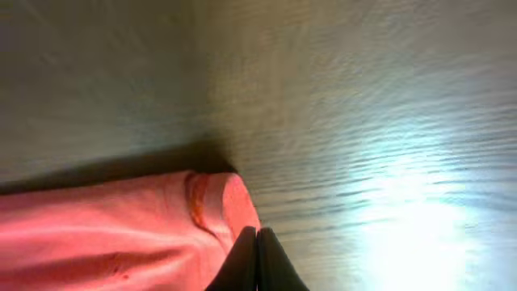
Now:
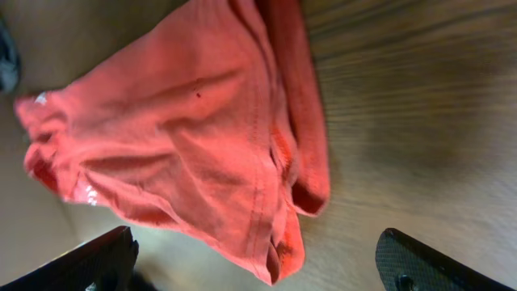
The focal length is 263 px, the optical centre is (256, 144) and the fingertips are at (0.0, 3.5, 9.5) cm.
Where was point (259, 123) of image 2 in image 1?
out of view
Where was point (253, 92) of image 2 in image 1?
[207, 272]
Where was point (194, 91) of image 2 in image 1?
[115, 273]
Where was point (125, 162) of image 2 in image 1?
out of view
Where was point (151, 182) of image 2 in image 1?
out of view
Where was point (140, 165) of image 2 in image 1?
out of view
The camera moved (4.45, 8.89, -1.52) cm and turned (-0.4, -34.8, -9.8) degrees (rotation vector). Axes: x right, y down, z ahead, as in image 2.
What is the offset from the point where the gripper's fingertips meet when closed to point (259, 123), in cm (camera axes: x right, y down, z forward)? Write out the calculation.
Match in image 1: out of view, so can't triangulate
Depth ≈ 14.0 cm
Right of the camera = (x - centre x) × depth / focal length = (259 - 256) × 14.0 / 263 = 0.2 cm
Down from the camera = (y - centre y) × depth / focal length = (123 - 144) × 14.0 / 263 = -1.1 cm
From the fingertips = (right, down, depth) - fingertips = (0.2, -1.1, 14.0) - (0.0, 3.5, 9.5) = (0.2, -4.6, 4.5) cm
Between the fingers? no
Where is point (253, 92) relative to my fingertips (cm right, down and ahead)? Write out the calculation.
Match in image 1: (207, 272)
Lens distortion: small
Corrected for the turn = (207, 272) rotated by (0.4, 34.8, 9.8) degrees = (350, 280)
Parallax in y = 280 - 92 = 188 px
Pixels from centre = 280 - 144 = 136 px
Depth = (focal length × move down - pixels from centre × move ahead) / parallax = (263 × 8.89 - 136 × (-1.52)) / 188 = (2338.07 - (-206.72)) / 188 = 2544.79 / 188 = 13.5 cm
Right of the camera = (x - centre x) × depth / focal length = (253 - 256) × 13.5 / 263 = -0.2 cm
Down from the camera = (y - centre y) × depth / focal length = (92 - 144) × 13.5 / 263 = -2.7 cm
From the fingertips = (right, down, depth) - fingertips = (-0.2, -2.7, 13.5) - (0.0, 3.5, 9.5) = (-0.2, -6.2, 4.0) cm
Between the fingers? no
